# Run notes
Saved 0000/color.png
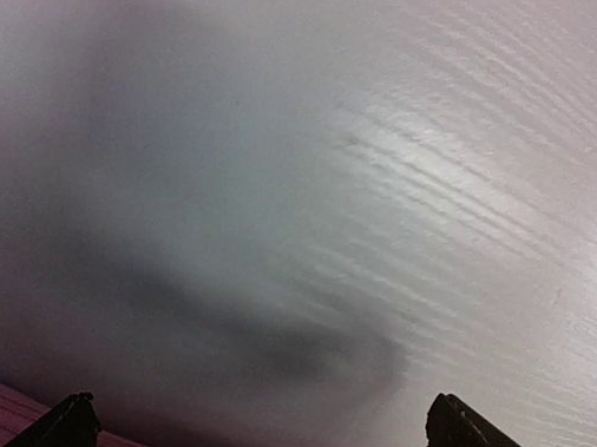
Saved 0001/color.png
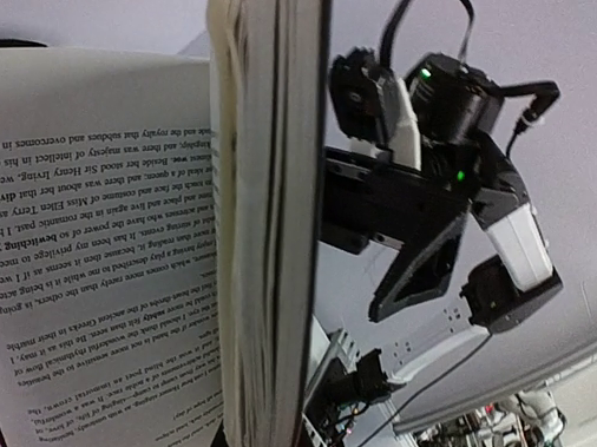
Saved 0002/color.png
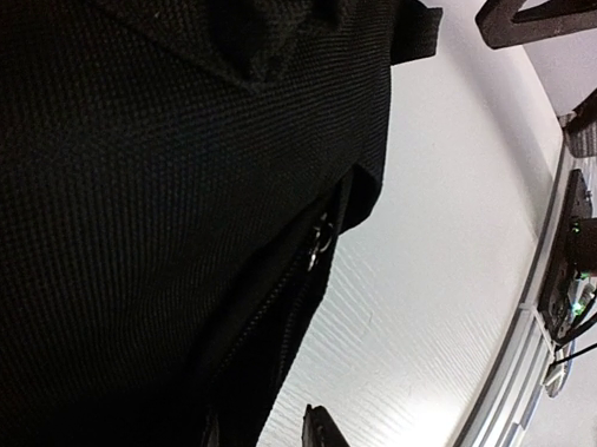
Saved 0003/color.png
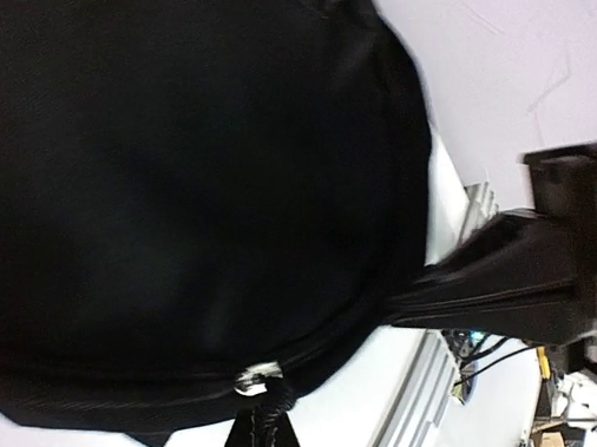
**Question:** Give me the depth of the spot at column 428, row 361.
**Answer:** ~426 millimeters

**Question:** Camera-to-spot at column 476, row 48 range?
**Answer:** ~483 millimeters

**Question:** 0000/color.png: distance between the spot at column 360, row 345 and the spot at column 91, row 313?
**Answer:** ~78 millimeters

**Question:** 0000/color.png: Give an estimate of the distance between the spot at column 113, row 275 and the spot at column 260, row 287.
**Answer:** ~41 millimeters

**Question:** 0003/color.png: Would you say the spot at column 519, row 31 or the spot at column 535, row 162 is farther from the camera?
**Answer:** the spot at column 519, row 31

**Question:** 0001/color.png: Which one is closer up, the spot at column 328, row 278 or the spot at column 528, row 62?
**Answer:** the spot at column 528, row 62

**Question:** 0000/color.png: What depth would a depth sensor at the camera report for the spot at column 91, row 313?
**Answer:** ~104 millimeters

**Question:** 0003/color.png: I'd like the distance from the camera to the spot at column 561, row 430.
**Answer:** ~2648 millimeters

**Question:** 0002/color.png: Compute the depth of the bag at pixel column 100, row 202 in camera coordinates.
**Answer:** ~51 millimeters

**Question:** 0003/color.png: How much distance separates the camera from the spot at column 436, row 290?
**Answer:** ~150 millimeters

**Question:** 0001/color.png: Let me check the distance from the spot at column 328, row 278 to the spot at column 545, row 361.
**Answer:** ~542 millimeters

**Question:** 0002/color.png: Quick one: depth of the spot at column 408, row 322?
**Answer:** ~237 millimeters

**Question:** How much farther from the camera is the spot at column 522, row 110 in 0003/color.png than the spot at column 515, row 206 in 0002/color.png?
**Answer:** 178 millimeters

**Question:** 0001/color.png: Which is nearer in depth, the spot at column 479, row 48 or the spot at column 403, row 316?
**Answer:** the spot at column 479, row 48

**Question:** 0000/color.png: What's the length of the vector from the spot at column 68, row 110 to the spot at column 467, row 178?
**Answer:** ~105 millimeters

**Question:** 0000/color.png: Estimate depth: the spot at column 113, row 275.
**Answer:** ~101 millimeters

